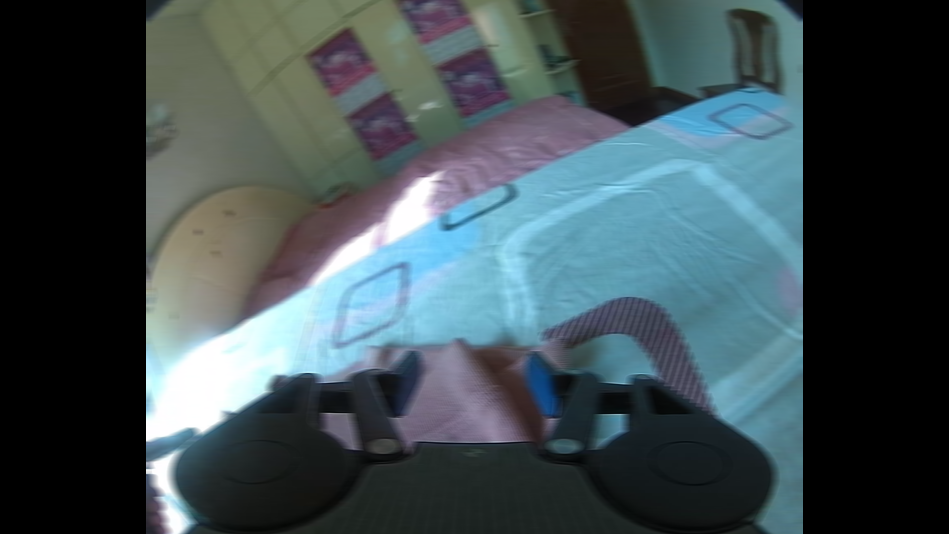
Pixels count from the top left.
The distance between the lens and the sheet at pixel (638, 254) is 0.221 m.
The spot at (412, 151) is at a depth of 2.161 m.
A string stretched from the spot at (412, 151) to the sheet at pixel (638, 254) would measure 2.254 m.
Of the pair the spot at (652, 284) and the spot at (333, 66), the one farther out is the spot at (333, 66).
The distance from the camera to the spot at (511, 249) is 0.298 m.
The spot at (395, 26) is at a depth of 1.499 m.
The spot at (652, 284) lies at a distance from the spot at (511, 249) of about 0.142 m.
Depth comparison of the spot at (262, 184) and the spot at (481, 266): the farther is the spot at (262, 184).
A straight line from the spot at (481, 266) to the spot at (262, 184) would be 2.137 m long.
